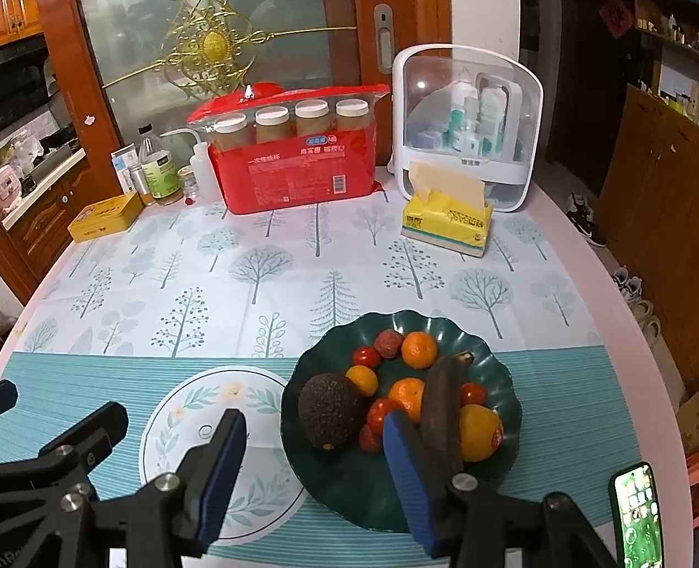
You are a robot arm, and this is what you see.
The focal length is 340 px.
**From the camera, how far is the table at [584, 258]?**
49.8 cm.

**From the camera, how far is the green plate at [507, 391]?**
30.8 cm.

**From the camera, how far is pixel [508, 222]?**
56.6 cm.

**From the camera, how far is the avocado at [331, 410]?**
27.0 cm.

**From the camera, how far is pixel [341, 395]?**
28.0 cm.

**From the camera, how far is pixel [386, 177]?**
68.8 cm.

